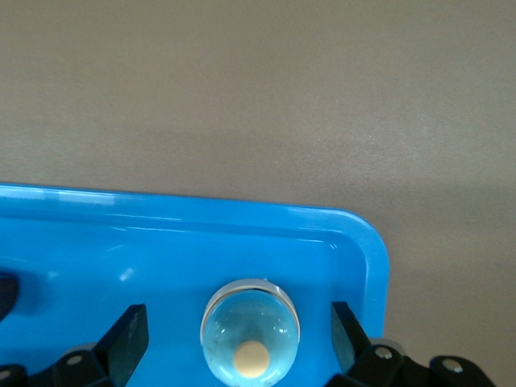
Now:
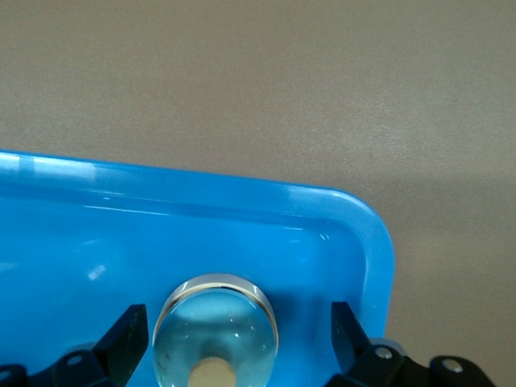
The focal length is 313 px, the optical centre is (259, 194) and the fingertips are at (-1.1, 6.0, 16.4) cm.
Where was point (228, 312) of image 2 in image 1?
[260, 308]
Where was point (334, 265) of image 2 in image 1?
[341, 268]
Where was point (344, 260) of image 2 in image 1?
[349, 263]
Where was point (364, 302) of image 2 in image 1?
[366, 297]
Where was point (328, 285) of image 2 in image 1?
[336, 282]
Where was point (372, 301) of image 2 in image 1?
[373, 296]
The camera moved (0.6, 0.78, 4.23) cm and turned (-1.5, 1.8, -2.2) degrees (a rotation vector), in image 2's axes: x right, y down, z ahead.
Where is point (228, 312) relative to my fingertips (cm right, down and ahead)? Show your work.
In image 1: (260, 308)
Lens distortion: small
With the camera's turn undone = (260, 308) rotated by (1.5, -1.8, 2.2) degrees = (246, 299)
Disparity in x = 246 - 228 = 18 px
Pixels from centre = 246 - 259 = -13 px
Depth = (focal length * move right - pixels from centre * move ahead) / disparity = (313 * 0.6 - (-13) * 4.23) / 18 = (187.8 - (-54.99)) / 18 = 242.79 / 18 = 13.5 cm
Right of the camera = (x - centre x) * depth / focal length = (228 - 259) * 13.5 / 313 = -1.3 cm
Down from the camera = (y - centre y) * depth / focal length = (312 - 194) * 13.5 / 313 = 5.1 cm
From the fingertips = (right, down, depth) - fingertips = (-1.3, 5.1, 13.5) - (-1.1, 6.0, 16.4) = (-0.2, -0.9, -2.9) cm
Between the fingers? maybe
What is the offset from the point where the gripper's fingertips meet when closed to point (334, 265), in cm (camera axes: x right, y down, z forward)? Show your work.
In image 1: (341, 268)
Lens distortion: small
With the camera's turn undone = (341, 268) rotated by (1.5, -1.8, 2.2) degrees = (327, 262)
Disparity in x = 327 - 334 = -7 px, too small to triangulate
Depth by eye ≈ 16.3 cm
Right of the camera = (x - centre x) * depth / focal length = (334 - 259) * 16.3 / 313 = 3.9 cm
Down from the camera = (y - centre y) * depth / focal length = (265 - 194) * 16.3 / 313 = 3.7 cm
From the fingertips = (right, down, depth) - fingertips = (3.9, 3.7, 16.3) - (-1.1, 6.0, 16.4) = (5.0, -2.3, -0.1) cm
Between the fingers? no
